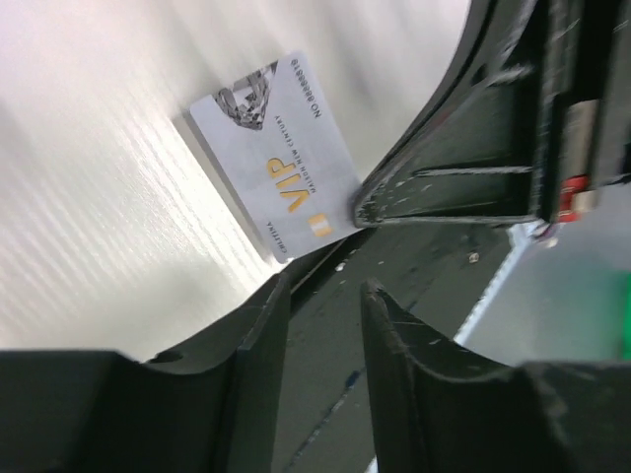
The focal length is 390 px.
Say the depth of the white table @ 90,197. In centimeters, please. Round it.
Approximately 15cm.
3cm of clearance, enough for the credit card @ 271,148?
nope
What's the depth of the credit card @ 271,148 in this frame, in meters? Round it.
The depth is 0.17m.
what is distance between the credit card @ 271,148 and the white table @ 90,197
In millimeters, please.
Best guess: 77mm.
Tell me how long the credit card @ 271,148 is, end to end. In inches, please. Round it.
close to 3in
